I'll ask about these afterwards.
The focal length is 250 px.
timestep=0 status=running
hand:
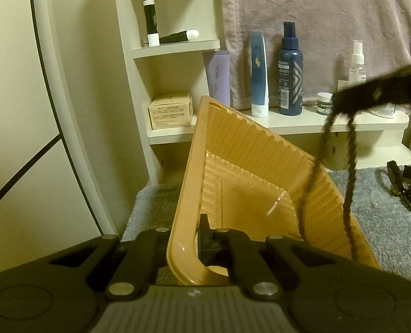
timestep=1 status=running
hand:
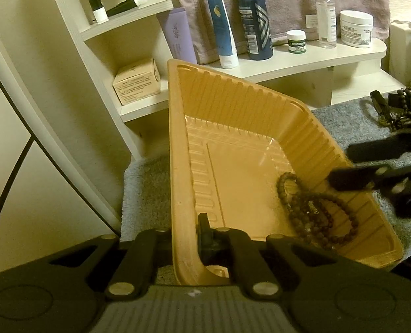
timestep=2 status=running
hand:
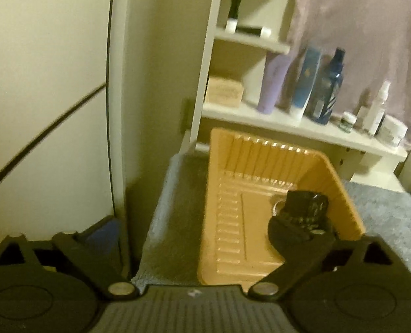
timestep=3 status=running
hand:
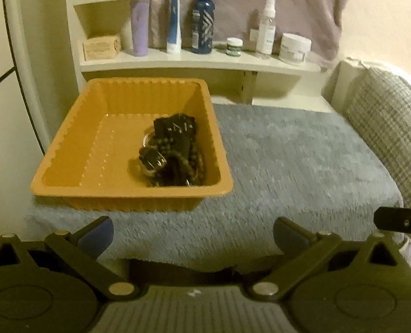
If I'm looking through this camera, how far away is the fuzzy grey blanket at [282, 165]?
15 inches.
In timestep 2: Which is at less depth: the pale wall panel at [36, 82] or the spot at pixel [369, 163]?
The pale wall panel at [36, 82] sits closer.
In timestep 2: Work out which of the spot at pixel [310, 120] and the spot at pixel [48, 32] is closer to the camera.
The spot at pixel [48, 32] is in front.
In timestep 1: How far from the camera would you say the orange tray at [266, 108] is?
Maybe 13 inches.
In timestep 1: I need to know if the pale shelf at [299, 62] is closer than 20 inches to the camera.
Yes.
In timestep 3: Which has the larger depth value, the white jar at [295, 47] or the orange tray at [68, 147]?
The white jar is deeper.
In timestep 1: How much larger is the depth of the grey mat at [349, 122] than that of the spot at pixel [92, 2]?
My estimate is 4 inches.
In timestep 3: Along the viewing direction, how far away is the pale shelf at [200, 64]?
Around 17 inches.
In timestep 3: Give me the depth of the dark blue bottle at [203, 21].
The depth is 16 inches.
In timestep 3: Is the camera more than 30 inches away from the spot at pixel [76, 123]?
No.
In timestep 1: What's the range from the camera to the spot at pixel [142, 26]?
13 inches or so.
